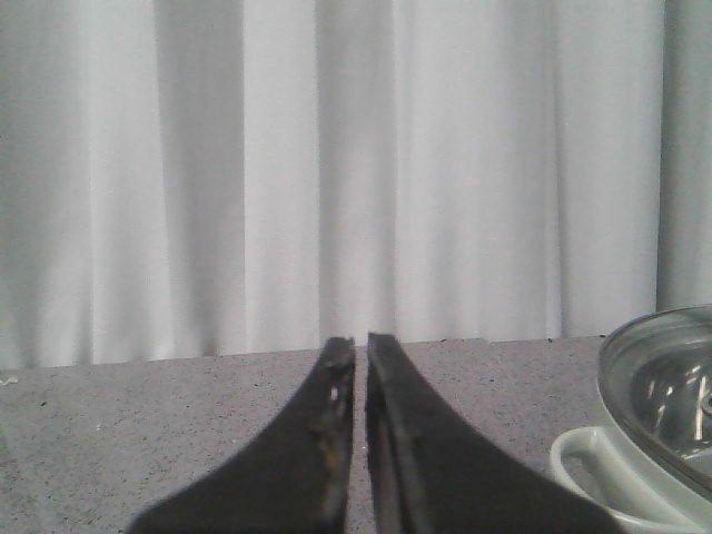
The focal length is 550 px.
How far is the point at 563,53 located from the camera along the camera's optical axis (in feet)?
2.002

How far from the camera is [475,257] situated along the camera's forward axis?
648 mm

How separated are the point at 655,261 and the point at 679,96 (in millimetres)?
192

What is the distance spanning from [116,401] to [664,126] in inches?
26.88

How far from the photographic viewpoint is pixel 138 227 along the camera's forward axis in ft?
2.048

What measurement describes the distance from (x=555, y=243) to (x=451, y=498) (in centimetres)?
63.2

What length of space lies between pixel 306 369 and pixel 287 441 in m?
0.566

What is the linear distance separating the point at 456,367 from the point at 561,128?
11.65 inches

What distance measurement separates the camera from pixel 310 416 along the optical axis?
0.078m

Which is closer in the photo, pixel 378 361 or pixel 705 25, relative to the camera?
pixel 378 361

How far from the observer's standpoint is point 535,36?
0.592 meters

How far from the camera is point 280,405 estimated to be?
0.553 meters

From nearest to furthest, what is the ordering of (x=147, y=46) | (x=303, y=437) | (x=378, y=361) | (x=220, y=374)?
(x=303, y=437)
(x=378, y=361)
(x=147, y=46)
(x=220, y=374)

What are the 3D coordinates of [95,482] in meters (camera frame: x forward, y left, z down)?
(0.454, 0.215, 0.195)

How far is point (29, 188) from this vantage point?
62.6 centimetres

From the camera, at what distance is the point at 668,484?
0.224 metres

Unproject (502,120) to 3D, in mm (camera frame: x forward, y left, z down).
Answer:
(607, -161, -137)

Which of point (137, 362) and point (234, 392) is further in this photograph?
point (137, 362)

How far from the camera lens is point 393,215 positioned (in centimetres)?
65.1

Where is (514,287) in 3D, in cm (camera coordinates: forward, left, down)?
(65.1, -18.7, 5.1)

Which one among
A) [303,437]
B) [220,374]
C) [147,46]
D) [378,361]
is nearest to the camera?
[303,437]

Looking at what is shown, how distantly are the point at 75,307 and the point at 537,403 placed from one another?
53.6 cm

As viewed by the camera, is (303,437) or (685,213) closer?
(303,437)
